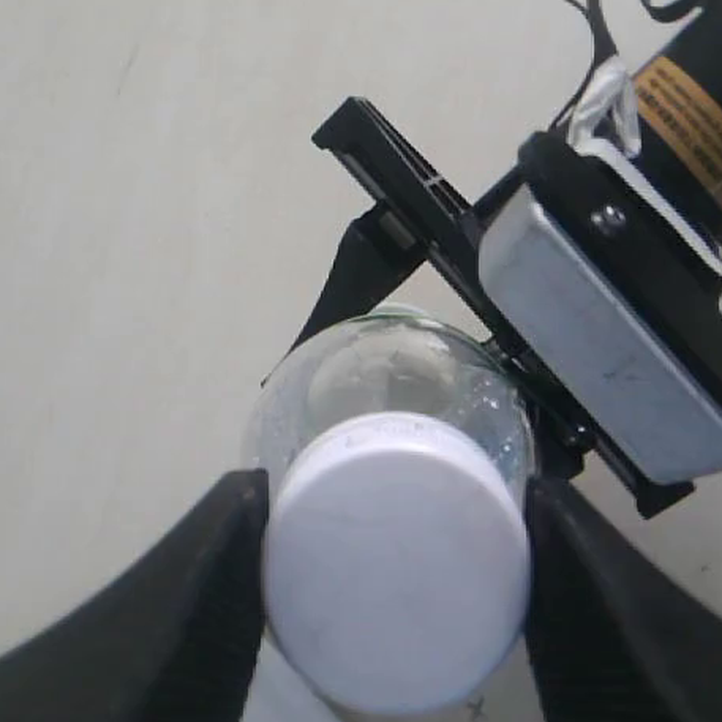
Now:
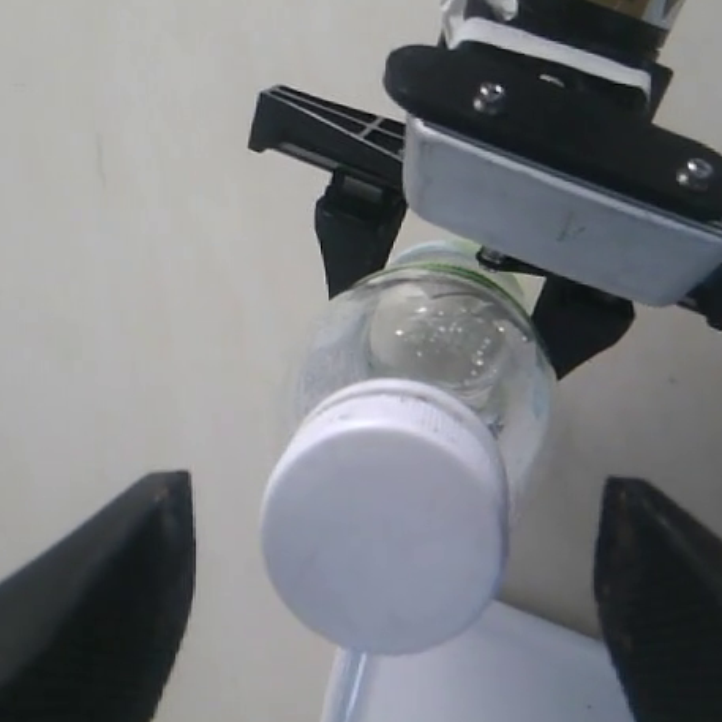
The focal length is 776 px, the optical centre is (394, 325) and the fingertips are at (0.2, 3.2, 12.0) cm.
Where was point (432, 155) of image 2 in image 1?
[534, 242]
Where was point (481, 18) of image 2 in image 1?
[608, 142]
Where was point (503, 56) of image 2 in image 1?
[622, 188]
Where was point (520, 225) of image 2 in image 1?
[579, 345]
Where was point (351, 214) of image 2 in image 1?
[376, 248]
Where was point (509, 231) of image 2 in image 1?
[564, 345]
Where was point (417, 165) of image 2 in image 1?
[515, 244]
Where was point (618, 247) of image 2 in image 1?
[655, 411]
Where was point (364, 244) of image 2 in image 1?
[377, 281]
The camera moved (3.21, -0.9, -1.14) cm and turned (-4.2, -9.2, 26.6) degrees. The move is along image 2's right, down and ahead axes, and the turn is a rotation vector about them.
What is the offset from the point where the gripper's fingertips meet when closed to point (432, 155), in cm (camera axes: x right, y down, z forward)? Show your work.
Same point in image 1: (534, 242)
Lens distortion: small
With the camera's turn undone = (534, 242) rotated by (4.2, 9.2, -26.6) degrees = (597, 95)
Shift in x = 597 − 432 = 165 px
Pixels from centre = 597 − 394 = 203 px
Depth = (focal length × move right − pixels from centre × move ahead) ÷ shift = (776 × 3.21 − 203 × (-1.14)) ÷ 165 = (2490.96 − (-231.42)) ÷ 165 = 2722.38 ÷ 165 = 16.5 cm
Right of the camera = (x − centre x) × depth ÷ focal length = (432 − 394) × 16.5 ÷ 776 = 0.8 cm
Down from the camera = (y − centre y) × depth ÷ focal length = (155 − 325) × 16.5 ÷ 776 = -3.6 cm
Offset = (right, down, depth) − fingertips = (0.8, -3.6, 16.5) − (0.2, 3.2, 12.0) = (0.6, -6.8, 4.5) cm
Between the fingers? no
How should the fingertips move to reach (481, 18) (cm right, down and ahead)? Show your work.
Same point in image 1: (608, 142)
Lens distortion: small
With the camera's turn undone = (608, 142) rotated by (4.2, 9.2, -26.6) degrees = (623, -41)
Shift in x = 623 − 481 = 142 px
Pixels from centre = 623 − 394 = 229 px
Depth = (focal length × move right − pixels from centre × move ahead) ÷ shift = (776 × 3.21 − 229 × (-1.14)) ÷ 142 = (2490.96 − (-261.06)) ÷ 142 = 2752.02 ÷ 142 = 19.4 cm
Right of the camera = (x − centre x) × depth ÷ focal length = (481 − 394) × 19.4 ÷ 776 = 2.2 cm
Down from the camera = (y − centre y) × depth ÷ focal length = (18 − 325) × 19.4 ÷ 776 = -7.7 cm
Offset = (right, down, depth) − fingertips = (2.2, -7.7, 19.4) − (0.2, 3.2, 12.0) = (2.0, -10.9, 7.4) cm
Between the fingers? no
